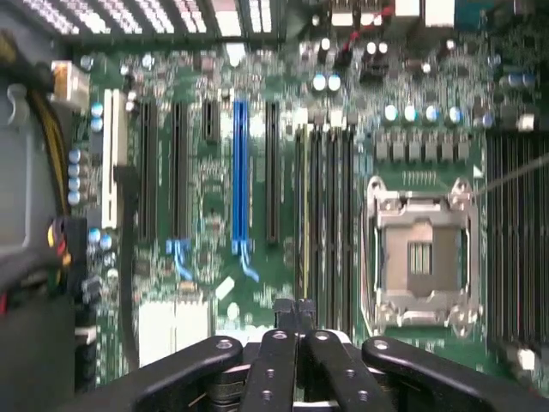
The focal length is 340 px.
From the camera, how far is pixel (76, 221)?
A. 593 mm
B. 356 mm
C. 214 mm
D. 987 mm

C

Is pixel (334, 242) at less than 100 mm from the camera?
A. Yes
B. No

B

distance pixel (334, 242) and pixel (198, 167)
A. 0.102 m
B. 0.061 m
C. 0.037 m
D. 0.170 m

A

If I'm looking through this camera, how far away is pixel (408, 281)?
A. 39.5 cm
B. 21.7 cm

B

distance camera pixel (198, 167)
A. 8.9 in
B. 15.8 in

A

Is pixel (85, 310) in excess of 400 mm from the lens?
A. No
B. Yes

A

